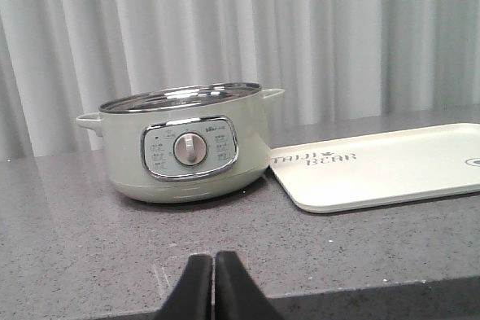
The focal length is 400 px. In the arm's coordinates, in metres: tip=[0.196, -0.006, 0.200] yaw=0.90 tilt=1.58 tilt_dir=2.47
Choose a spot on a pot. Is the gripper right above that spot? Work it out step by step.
Pot: pixel (184, 144)
Going straight down, the gripper lands: below the picture
Offset right in the picture ≈ -0.030 m
Offset up in the picture ≈ 0.356 m
Picture right, in the arm's axes = (cos(yaw), sin(yaw)) = (cos(0.90), sin(0.90)) = (0.622, 0.783)
Picture up, in the arm's axes = (-sin(yaw), cos(yaw)) = (-0.783, 0.622)
Move = offset right × picture right + offset up × picture up = -0.030 × (0.622, 0.783) + 0.356 × (-0.783, 0.622) = (-0.297, 0.198) m
Target = tip + move = (0.196, -0.006) + (-0.297, 0.198) = (-0.101, 0.192) m
Length of the move = √((-0.297)² + 0.198²) = 0.357 m
Lined up (within 0.02 m)? 0.357 ≥ 0.02, so no
